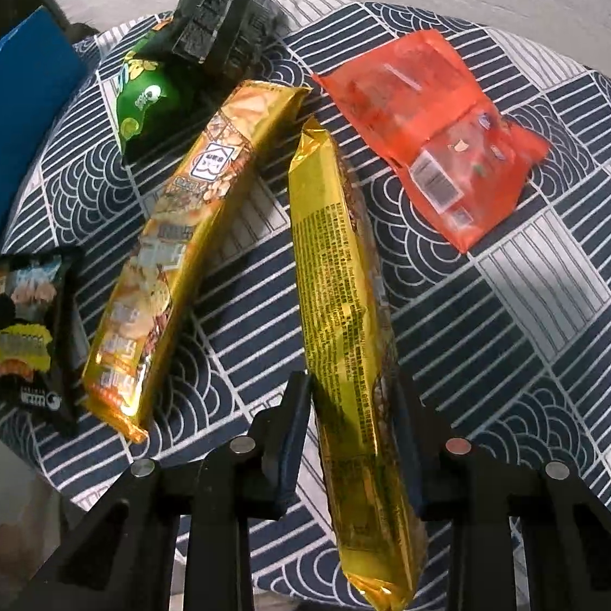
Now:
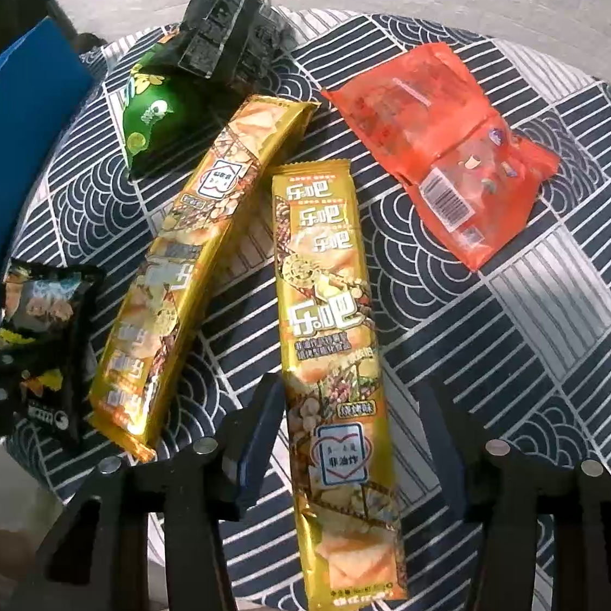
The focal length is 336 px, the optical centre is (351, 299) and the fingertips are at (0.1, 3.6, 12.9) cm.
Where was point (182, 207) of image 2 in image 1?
[175, 189]
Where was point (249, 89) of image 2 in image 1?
[241, 74]
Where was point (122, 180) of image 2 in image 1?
[115, 165]
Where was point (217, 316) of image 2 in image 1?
[209, 296]
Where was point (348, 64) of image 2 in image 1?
[340, 50]
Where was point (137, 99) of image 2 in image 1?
[131, 84]
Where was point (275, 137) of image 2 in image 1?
[267, 121]
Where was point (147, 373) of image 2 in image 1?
[140, 353]
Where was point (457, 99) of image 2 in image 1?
[448, 85]
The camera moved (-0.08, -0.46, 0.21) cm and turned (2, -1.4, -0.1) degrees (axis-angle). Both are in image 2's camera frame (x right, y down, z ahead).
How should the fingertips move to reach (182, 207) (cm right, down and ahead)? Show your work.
Same point in image 1: (175, 189)
Lens distortion: too large to triangulate
Depth by eye ≈ 15.2 cm
Right of the camera ≈ -8.6 cm
Down from the camera ≈ -4.7 cm
From the fingertips = (right, down, depth) - fingertips = (-8.6, -4.7, 15.2) - (0.1, 3.6, 12.9) = (-8.7, -8.3, 2.3) cm
Between the fingers? no
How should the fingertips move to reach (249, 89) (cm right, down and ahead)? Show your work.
Same point in image 1: (241, 74)
Lens distortion: too large to triangulate
Depth by eye ≈ 17.7 cm
Right of the camera ≈ -6.5 cm
Down from the camera ≈ -13.5 cm
From the fingertips = (right, down, depth) - fingertips = (-6.5, -13.5, 17.7) - (0.1, 3.6, 12.9) = (-6.6, -17.1, 4.8) cm
Between the fingers? no
